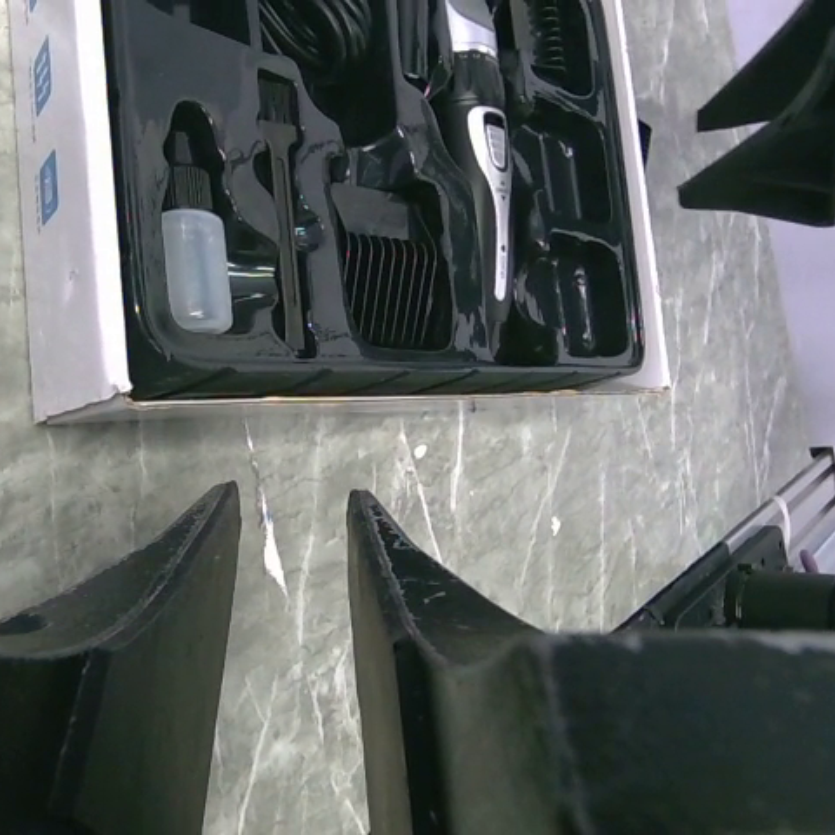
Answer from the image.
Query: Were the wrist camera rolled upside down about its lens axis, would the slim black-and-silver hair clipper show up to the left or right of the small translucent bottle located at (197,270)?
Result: left
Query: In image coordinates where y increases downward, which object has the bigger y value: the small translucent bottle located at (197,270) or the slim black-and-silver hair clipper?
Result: the small translucent bottle
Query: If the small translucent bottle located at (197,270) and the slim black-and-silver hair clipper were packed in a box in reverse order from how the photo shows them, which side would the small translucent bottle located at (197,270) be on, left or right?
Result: right
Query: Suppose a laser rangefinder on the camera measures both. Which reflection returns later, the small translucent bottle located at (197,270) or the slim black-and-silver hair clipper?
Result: the slim black-and-silver hair clipper
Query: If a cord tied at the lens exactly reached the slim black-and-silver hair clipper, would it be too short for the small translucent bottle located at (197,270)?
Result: no
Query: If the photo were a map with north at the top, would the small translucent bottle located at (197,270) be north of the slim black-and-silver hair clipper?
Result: no
